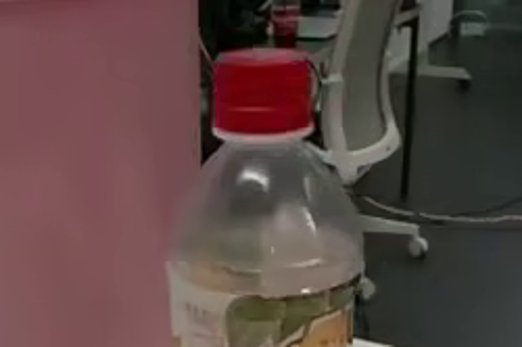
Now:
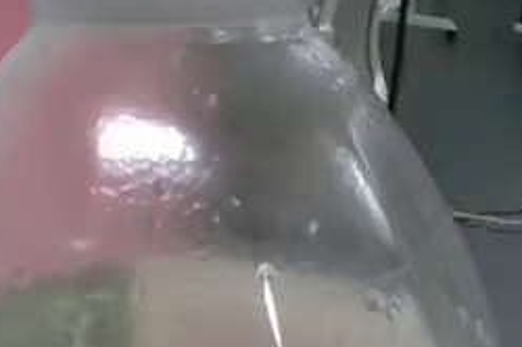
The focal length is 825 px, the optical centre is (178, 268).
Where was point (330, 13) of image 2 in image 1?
[340, 67]
